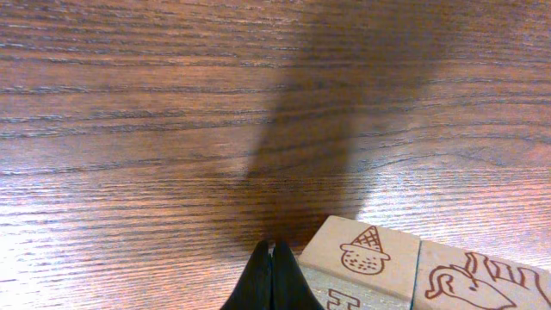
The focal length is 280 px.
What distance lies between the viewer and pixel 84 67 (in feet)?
0.23

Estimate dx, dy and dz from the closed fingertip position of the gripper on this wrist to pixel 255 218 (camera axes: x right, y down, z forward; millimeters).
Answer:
(-6, -12, 1)

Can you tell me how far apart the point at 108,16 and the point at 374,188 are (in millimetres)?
100

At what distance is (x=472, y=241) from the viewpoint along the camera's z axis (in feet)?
0.44

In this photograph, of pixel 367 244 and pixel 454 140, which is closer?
pixel 367 244

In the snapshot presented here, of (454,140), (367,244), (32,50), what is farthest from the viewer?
(454,140)

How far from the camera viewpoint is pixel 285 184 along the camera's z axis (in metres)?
0.10

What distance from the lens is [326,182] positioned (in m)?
0.10

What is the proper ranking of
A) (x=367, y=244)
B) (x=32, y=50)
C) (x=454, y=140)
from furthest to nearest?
(x=454, y=140) > (x=367, y=244) > (x=32, y=50)

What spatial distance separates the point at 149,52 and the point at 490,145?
0.14 meters

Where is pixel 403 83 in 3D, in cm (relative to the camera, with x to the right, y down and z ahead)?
(4.5, -2.6, 9.8)

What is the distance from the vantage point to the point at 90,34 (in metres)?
0.07

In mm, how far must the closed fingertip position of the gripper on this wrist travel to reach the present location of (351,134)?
49

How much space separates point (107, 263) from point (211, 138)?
5.1cm

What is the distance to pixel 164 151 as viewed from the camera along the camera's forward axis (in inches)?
3.23

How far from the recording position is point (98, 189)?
8.0 cm

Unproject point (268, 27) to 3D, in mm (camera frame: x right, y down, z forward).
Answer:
(-2, -37, 81)

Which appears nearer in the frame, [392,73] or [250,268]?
[250,268]

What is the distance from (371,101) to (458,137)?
45mm

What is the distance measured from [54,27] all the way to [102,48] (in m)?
0.01

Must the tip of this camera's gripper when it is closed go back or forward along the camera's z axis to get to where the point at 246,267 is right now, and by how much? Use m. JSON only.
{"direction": "back", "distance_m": 0.022}

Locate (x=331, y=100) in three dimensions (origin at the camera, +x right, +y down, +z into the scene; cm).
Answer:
(1.8, -1.8, 9.2)

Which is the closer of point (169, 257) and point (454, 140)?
point (169, 257)

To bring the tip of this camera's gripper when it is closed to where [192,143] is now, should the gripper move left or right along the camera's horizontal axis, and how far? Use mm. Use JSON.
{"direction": "left", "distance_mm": 24}

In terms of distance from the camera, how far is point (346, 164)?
3.98 inches

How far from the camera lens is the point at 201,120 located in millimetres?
83

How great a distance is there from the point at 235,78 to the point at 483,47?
9.4 centimetres
